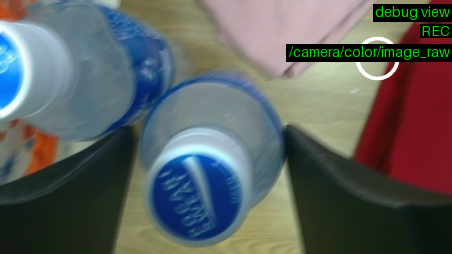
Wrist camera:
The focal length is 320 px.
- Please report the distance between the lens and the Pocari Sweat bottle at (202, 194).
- 8.5 centimeters
